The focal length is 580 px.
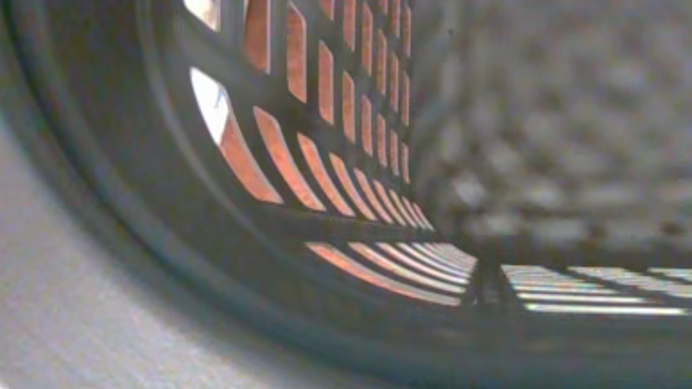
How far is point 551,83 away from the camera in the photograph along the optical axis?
299 mm

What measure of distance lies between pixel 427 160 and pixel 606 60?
0.106 meters

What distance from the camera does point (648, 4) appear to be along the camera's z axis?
0.295m

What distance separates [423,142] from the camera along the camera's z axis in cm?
30.7

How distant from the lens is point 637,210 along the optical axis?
10.94 inches

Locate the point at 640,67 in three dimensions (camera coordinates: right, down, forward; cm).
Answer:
(15.1, -6.6, 29.0)

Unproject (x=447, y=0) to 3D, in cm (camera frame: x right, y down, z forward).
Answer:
(5.5, -10.3, 31.7)

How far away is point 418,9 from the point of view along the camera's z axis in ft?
1.048

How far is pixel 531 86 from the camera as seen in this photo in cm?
30.1

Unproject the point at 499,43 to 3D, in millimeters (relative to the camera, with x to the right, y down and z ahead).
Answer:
(82, -79, 308)

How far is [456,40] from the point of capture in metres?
0.313

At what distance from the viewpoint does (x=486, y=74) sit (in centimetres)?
30.7

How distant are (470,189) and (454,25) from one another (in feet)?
0.291

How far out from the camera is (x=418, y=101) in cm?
31.2

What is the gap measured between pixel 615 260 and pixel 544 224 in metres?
0.039
